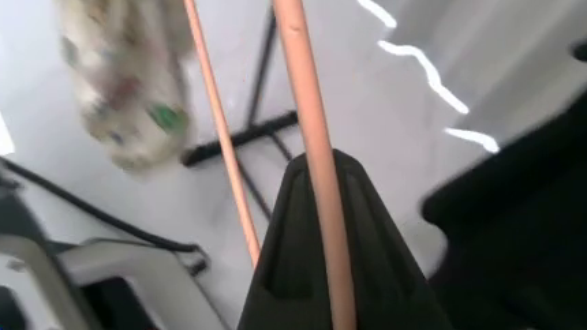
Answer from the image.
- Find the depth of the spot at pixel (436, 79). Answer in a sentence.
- The z-distance from the camera to the spot at pixel (436, 79) is 162.0 centimeters.
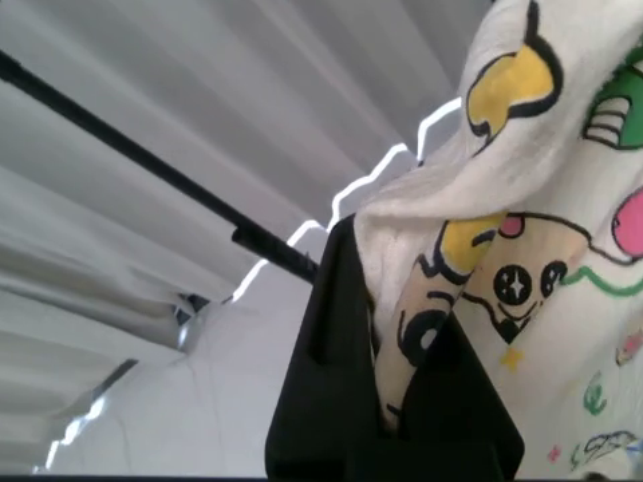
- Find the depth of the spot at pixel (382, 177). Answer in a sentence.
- The z-distance from the camera to the spot at pixel (382, 177) is 157.1 centimeters.
